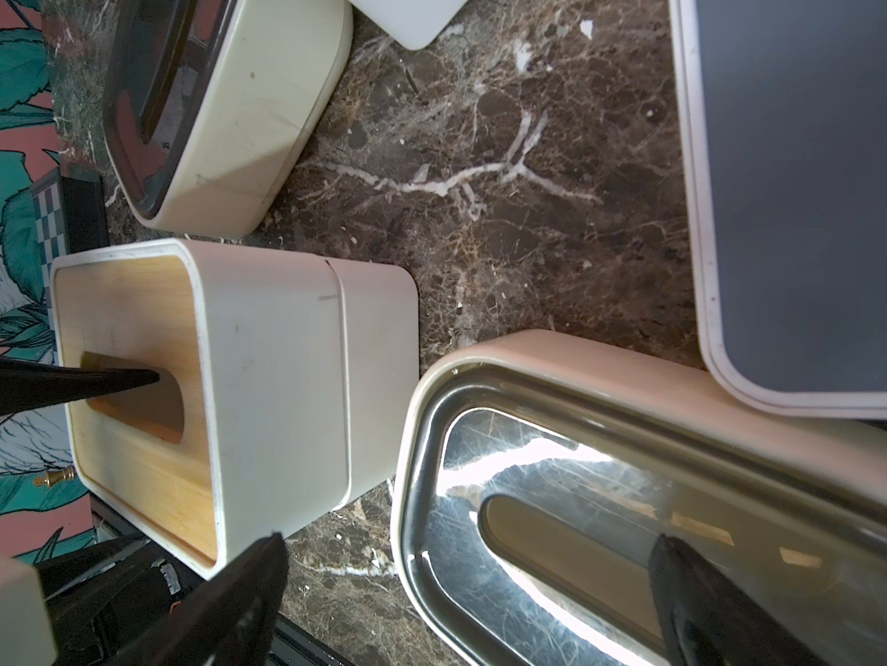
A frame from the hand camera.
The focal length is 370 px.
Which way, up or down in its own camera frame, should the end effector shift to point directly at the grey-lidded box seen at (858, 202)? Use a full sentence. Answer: In the wrist camera frame, the gripper points at the grey-lidded box seen at (858, 202) by going up.
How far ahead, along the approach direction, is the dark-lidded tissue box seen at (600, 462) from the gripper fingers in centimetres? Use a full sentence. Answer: In the gripper's forward direction, the gap from the tips to the dark-lidded tissue box seen at (600, 462) measures 2.6 centimetres.
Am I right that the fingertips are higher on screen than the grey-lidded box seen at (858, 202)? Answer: No.
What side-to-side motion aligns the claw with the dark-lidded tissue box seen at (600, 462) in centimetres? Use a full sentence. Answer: The lateral shift required before the jaws line up with the dark-lidded tissue box seen at (600, 462) is 4.1 centimetres to the right.
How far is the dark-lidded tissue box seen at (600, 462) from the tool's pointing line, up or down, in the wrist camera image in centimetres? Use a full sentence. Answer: The up/down move of the end effector in its own frame that lines it up with the dark-lidded tissue box seen at (600, 462) is 0.6 centimetres up.
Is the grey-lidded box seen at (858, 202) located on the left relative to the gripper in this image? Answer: No.
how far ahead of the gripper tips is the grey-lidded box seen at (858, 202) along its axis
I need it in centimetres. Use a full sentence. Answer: The grey-lidded box seen at (858, 202) lies ahead of the gripper tips, along the gripper axis, by 2.9 centimetres.
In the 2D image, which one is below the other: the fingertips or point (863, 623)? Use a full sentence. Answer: Point (863, 623) appears below the fingertips in the 2D image.
